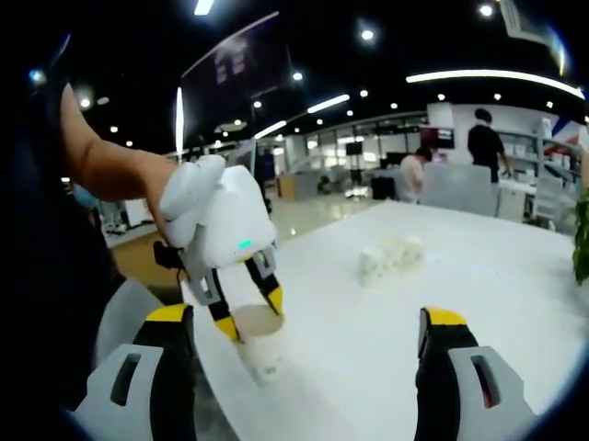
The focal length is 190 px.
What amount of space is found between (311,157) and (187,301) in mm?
5811

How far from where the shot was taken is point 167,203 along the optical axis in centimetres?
8.9

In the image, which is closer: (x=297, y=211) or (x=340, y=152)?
(x=297, y=211)

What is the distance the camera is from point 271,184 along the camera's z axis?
6.28 m

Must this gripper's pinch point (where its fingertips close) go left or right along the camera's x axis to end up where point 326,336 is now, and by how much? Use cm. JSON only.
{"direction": "right", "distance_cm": 2.7}

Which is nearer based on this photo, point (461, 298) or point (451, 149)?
point (461, 298)

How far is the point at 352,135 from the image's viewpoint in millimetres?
5447

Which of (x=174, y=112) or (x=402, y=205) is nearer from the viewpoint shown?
(x=402, y=205)

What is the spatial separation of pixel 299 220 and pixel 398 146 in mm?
3816

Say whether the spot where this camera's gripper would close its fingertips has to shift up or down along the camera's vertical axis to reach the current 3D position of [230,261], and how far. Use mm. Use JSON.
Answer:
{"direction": "up", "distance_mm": 31}

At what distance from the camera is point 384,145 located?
5.24 meters

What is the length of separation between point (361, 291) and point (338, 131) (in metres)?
6.06

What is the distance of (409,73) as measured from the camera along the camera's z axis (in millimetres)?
2625

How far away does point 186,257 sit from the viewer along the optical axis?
0.15 m

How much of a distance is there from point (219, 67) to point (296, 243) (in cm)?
76.6

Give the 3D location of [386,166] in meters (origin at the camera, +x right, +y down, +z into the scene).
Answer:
(2.103, -1.454, 4.552)

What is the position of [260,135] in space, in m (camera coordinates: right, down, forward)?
(-1.382, -2.829, 5.723)

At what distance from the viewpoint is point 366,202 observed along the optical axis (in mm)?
4645

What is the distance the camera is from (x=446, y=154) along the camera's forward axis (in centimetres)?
224.2

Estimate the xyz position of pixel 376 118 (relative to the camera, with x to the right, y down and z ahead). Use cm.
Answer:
(220.9, -320.0, 501.0)

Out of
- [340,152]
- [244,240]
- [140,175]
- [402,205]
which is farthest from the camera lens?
[340,152]

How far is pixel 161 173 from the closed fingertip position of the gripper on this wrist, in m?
0.18

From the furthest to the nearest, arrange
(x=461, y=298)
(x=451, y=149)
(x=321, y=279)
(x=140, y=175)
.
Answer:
1. (x=451, y=149)
2. (x=321, y=279)
3. (x=461, y=298)
4. (x=140, y=175)

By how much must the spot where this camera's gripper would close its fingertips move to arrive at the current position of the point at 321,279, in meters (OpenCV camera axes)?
(0.033, 0.086, 0.347)

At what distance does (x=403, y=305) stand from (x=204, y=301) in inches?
13.95

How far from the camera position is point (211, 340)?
29.6 cm

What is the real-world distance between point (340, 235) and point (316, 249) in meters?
0.14
